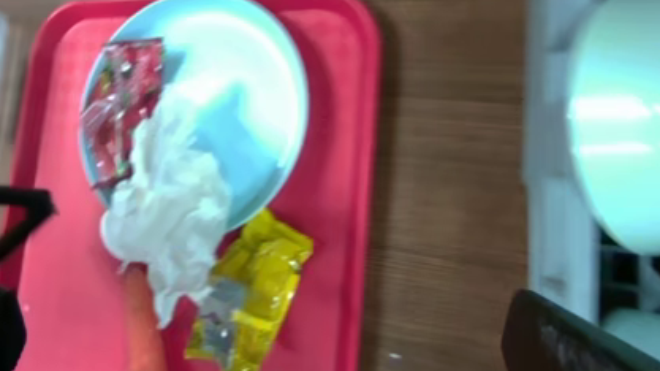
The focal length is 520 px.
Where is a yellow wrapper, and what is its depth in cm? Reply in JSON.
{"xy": [265, 259], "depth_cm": 33.3}
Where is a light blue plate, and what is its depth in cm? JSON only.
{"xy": [233, 61], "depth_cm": 38.0}
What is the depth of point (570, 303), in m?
0.20
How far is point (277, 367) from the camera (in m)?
0.34
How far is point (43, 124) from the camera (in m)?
0.44
